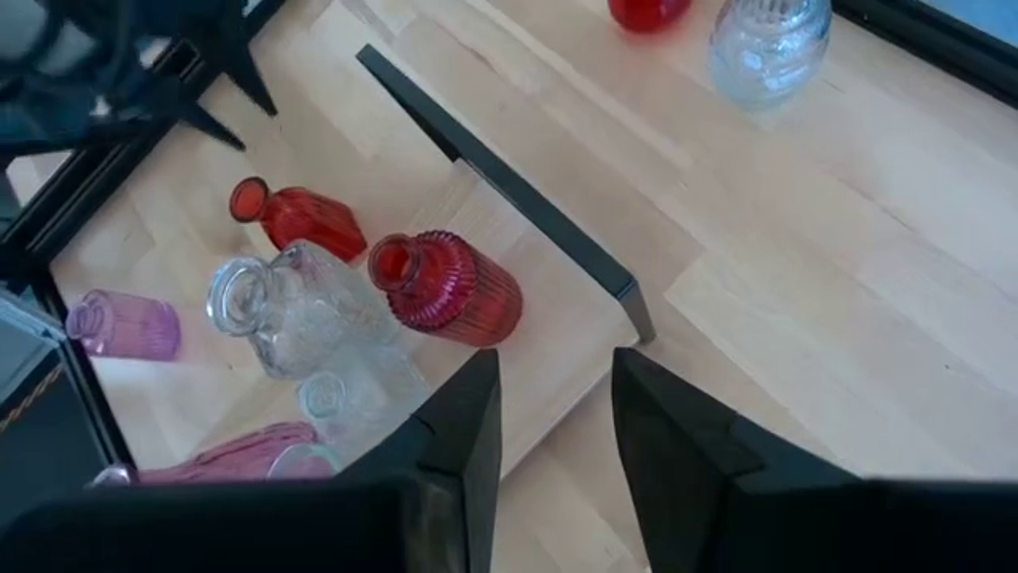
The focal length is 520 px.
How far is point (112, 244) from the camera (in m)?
0.60
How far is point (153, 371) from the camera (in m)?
0.53
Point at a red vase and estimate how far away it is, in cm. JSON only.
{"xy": [454, 295], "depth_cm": 27.6}
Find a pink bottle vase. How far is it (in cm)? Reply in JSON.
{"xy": [124, 325], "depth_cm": 48.6}
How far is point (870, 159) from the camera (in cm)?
35.4
